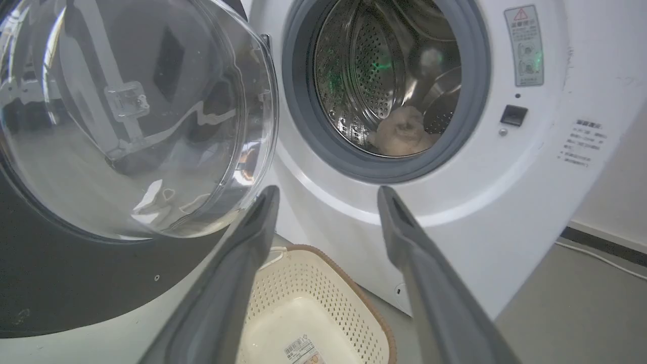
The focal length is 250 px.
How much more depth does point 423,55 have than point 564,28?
Roughly 424 millimetres farther from the camera.

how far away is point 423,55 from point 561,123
Straight line: 484 millimetres.

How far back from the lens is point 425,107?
684 millimetres, roughly.

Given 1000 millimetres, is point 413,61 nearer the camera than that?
Yes.

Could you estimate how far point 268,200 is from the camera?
That's 99 millimetres.

